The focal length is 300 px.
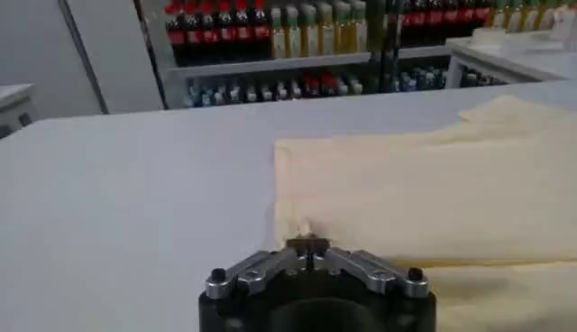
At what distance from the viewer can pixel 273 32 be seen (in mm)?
1253

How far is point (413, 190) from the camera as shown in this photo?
0.351 meters

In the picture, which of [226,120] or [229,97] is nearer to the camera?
[226,120]

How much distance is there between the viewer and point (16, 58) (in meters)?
1.732

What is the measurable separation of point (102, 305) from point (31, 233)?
0.526 ft

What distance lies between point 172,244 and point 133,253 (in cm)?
3.7

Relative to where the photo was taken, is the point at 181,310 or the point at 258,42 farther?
the point at 258,42

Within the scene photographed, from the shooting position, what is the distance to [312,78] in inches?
55.87

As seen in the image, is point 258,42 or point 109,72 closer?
point 258,42

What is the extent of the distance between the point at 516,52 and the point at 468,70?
19.65 inches

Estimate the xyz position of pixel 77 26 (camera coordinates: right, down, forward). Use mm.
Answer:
(-1197, -808, 1663)

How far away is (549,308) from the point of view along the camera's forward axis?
213mm

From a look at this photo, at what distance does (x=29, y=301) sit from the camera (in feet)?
0.831

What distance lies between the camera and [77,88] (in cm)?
183.9

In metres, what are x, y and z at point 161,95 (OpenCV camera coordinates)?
(-0.532, -0.312, 1.237)

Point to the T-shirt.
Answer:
(433, 181)

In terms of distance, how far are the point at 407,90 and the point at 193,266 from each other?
140.7 cm

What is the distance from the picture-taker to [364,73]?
1410mm
